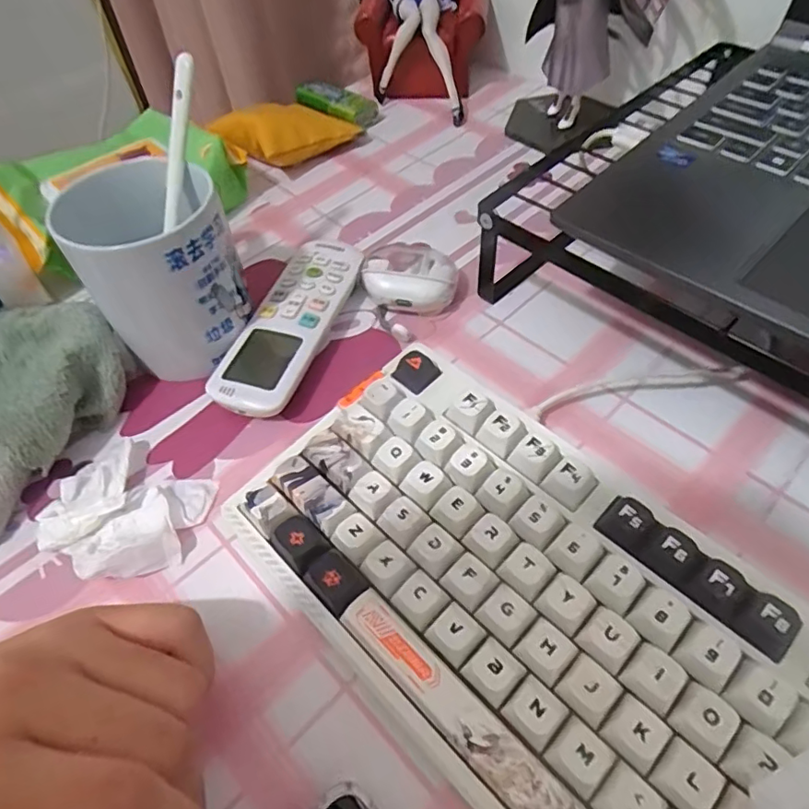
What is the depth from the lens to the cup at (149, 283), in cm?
30.9
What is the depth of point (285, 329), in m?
0.326
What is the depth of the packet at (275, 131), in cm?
44.8
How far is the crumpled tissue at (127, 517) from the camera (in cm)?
27.1
